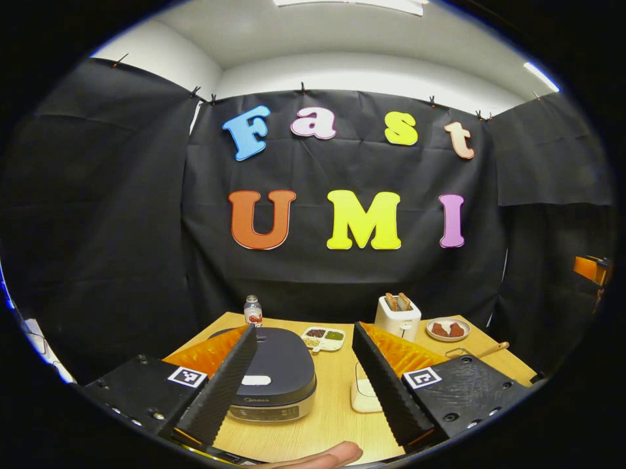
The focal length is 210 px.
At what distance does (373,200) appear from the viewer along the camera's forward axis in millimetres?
903

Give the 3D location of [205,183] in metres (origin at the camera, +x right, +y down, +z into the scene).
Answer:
(-0.517, -0.282, 0.879)

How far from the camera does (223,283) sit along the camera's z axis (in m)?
0.904

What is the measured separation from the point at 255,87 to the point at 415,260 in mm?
1385

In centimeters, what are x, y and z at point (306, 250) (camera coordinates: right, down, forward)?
(-3.0, 7.9, 90.0)

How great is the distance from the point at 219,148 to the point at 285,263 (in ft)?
2.415

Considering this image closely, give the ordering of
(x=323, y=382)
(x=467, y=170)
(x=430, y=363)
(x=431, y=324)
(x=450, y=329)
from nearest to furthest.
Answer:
(x=430, y=363)
(x=323, y=382)
(x=450, y=329)
(x=431, y=324)
(x=467, y=170)

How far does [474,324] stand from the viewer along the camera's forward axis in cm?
84.0

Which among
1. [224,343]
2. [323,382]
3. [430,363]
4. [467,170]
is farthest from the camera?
[467,170]

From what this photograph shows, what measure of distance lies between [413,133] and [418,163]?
0.201 m

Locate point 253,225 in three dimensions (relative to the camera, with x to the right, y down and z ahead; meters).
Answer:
(-0.263, -0.048, 0.899)

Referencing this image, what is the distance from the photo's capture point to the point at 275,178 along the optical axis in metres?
0.903

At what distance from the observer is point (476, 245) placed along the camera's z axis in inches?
33.04

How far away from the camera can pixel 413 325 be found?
0.534 meters

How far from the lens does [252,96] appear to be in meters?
0.885

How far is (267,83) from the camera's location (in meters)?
0.885

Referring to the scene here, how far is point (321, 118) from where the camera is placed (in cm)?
88.5

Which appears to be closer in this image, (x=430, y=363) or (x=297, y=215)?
(x=430, y=363)

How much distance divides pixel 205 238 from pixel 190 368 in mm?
924

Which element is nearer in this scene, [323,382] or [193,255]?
[323,382]

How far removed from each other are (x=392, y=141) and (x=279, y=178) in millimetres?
593

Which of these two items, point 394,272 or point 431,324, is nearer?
point 431,324

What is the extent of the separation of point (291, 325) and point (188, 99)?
1.409 metres
